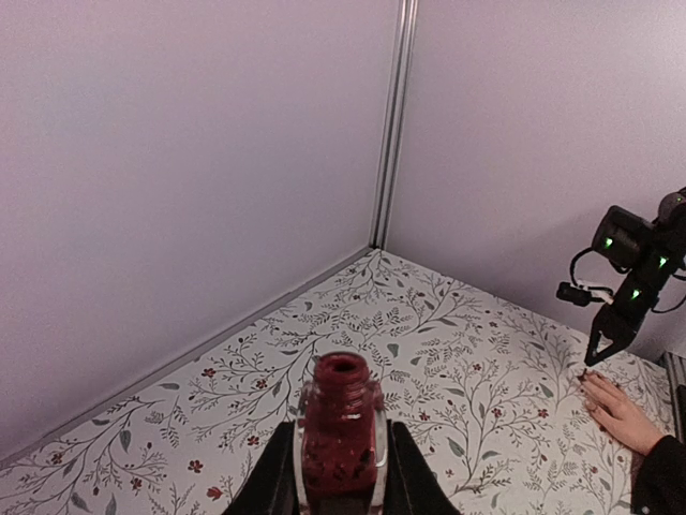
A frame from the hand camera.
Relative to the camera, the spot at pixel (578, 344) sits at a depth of 0.569 m.
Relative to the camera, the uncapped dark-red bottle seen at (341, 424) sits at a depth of 0.077 m.
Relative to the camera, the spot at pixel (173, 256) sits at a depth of 0.443 m.
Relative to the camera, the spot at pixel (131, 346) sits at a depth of 0.424 m.
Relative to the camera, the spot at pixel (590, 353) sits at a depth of 0.442 m.
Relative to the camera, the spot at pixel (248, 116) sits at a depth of 0.461 m.
